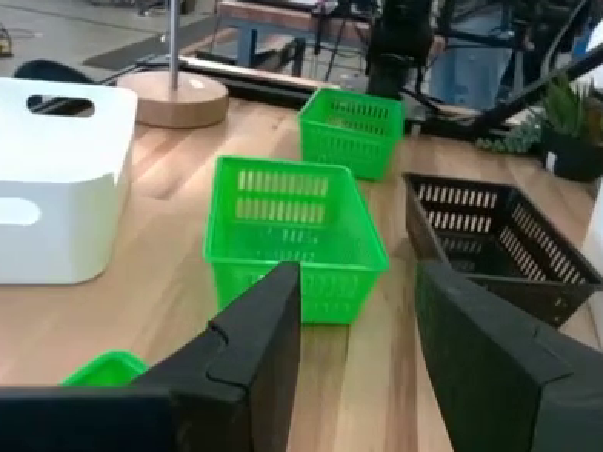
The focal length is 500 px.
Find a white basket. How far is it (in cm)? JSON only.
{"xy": [29, 209], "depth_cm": 31.4}
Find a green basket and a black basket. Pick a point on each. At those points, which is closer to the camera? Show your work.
Green basket: at (348, 132), depth: about 54.0 cm
Black basket: at (480, 231), depth: about 47.2 cm
Depths: 47.2 < 54.0
Answer: black basket
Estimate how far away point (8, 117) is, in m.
0.45
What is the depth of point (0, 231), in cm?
30.9
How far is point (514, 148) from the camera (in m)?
0.72
